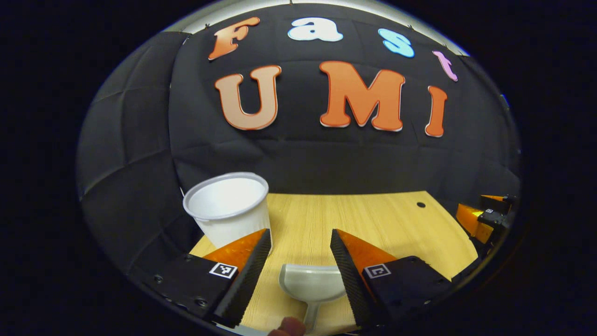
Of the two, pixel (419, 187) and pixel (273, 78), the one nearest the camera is pixel (273, 78).
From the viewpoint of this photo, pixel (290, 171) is 54.0 cm away.
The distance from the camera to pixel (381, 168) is 50.8 cm.
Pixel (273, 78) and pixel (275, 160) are 31.7 cm apart.
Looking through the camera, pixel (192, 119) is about 44.1 cm away.
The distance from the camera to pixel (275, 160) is 52.3 cm.
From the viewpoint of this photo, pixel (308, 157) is 50.7 cm away.
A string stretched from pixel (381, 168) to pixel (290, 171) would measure 34.6 cm.
